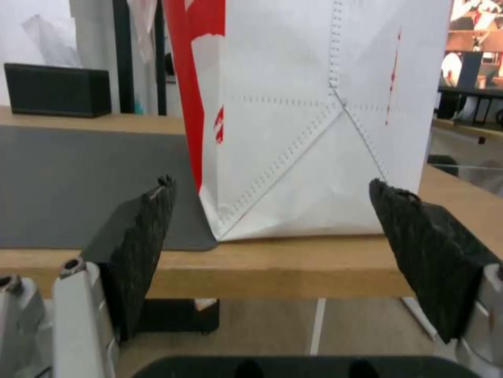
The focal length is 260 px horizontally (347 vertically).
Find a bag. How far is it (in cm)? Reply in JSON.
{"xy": [315, 120], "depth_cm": 21.1}
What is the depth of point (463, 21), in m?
1.046
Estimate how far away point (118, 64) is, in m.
0.896
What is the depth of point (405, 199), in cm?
10.8
